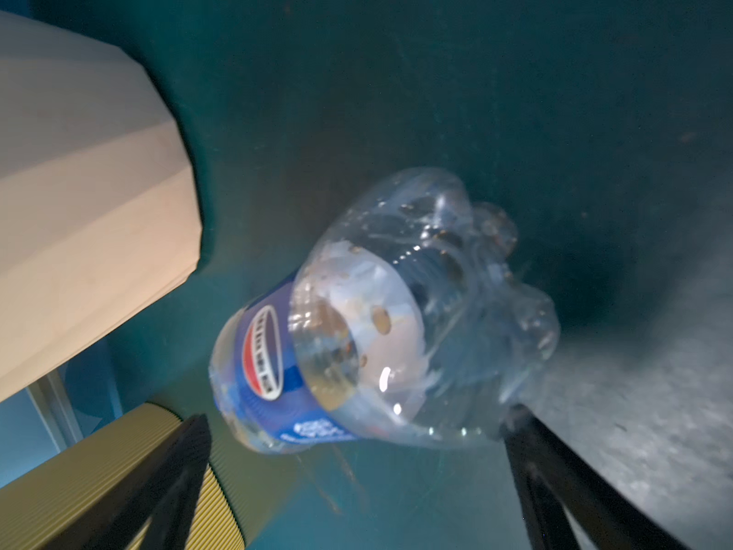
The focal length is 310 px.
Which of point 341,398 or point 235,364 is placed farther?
point 235,364

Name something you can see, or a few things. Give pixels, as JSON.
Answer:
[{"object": "bottle", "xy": [358, 333]}]

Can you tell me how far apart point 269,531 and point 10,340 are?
0.306 meters

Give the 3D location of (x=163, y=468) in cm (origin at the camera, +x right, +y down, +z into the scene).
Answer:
(-4.9, 4.4, 7.5)

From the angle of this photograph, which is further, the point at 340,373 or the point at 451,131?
the point at 451,131

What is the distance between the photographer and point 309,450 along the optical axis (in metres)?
0.218

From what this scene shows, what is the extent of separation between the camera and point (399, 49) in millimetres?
91

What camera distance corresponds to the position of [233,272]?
0.617 ft

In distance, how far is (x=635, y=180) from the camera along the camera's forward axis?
77 millimetres

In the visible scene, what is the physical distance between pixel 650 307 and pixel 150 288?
218 millimetres

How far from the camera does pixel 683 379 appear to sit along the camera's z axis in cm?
8.9

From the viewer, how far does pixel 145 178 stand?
0.468 feet

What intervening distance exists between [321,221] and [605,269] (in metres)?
0.099

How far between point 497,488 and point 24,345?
0.206 metres

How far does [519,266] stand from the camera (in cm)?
9.8

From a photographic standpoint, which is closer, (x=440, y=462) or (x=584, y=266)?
(x=584, y=266)

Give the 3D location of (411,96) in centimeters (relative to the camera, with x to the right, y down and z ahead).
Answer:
(1.4, -5.3, 9.5)

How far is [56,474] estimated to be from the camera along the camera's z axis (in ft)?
1.018
